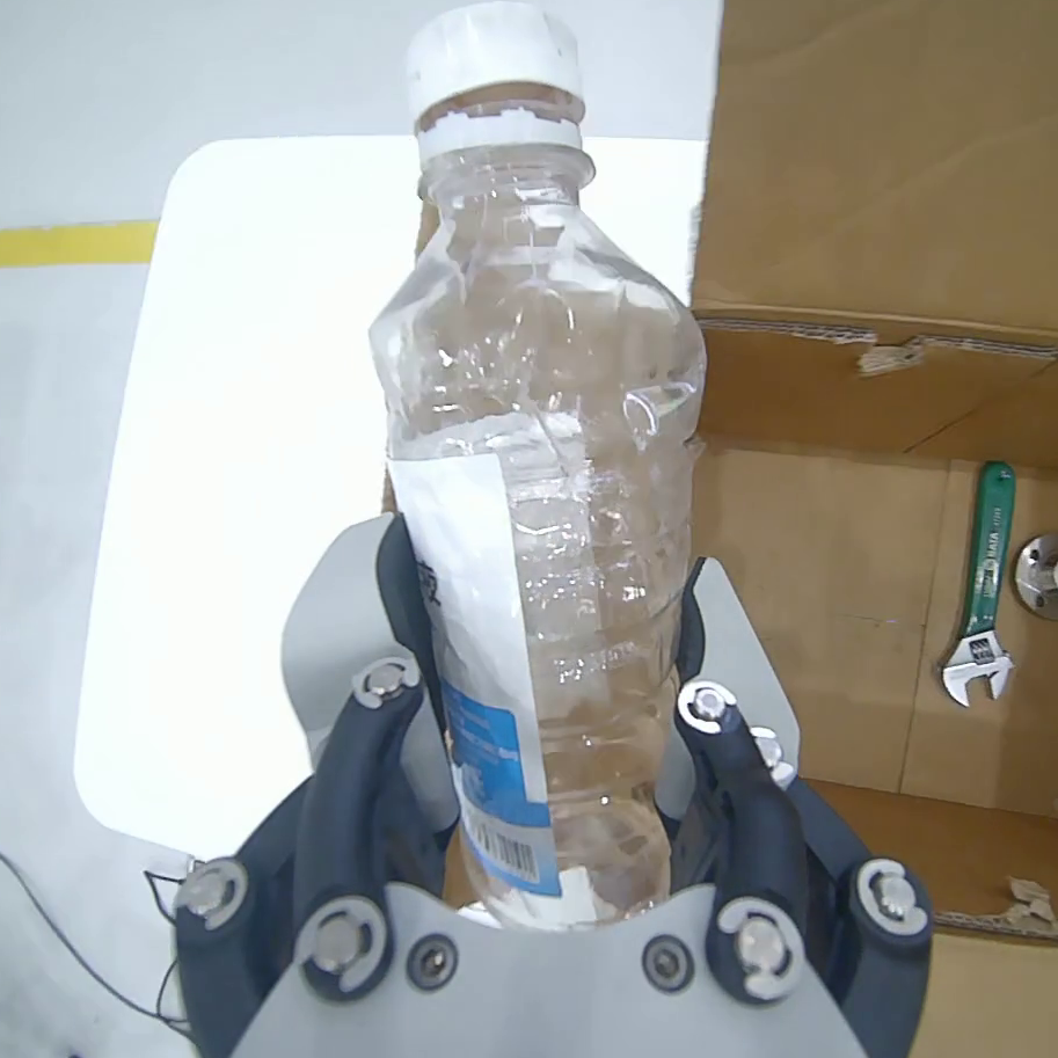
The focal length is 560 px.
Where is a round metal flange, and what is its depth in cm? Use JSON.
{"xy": [1057, 573], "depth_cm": 33.2}
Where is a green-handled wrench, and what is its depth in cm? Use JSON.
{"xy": [979, 654], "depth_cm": 34.5}
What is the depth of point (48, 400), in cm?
114.7
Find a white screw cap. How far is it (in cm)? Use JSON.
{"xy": [465, 50], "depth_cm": 8.8}
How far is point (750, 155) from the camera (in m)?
0.168
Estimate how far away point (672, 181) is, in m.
0.386
